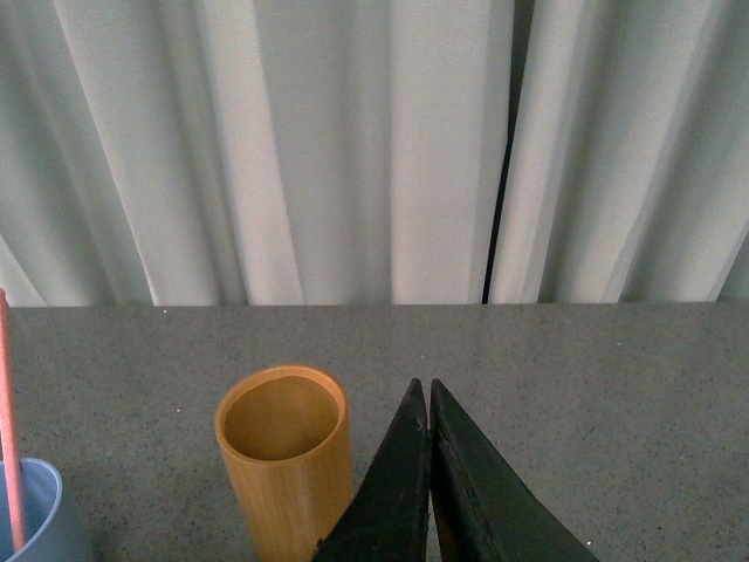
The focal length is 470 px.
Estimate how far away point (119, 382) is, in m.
0.491
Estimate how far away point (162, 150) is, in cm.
49.6
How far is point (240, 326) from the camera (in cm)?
57.0
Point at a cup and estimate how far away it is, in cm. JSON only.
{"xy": [282, 420], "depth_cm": 33.2}
